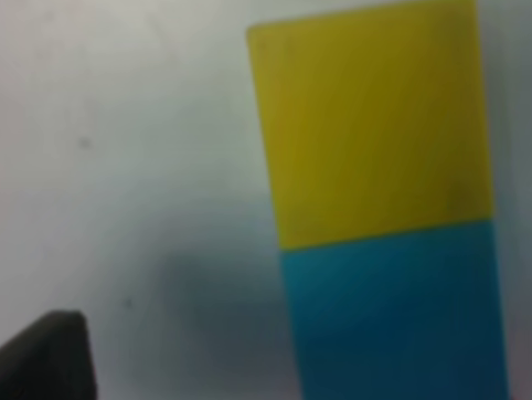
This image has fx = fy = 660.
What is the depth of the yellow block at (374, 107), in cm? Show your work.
True size ~ 4.4 cm
Edges: (360, 11), (394, 231)
Size in the image = sqrt((394 - 360)**2 + (231 - 11)**2) = 223 px
Depth = focal length * true size / size in the image = 660 * 4.4 / 223 = 13.0 cm
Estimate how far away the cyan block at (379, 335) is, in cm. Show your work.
True size ~ 4.3 cm
Edges: (296, 349), (500, 317)
Size in the image = sqrt((500 - 296)**2 + (349 - 317)**2) = 206 px
Depth = focal length * true size / size in the image = 660 * 4.3 / 206 = 13.8 cm
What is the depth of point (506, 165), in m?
0.165
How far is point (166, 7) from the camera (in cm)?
14.8
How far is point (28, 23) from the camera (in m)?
0.147
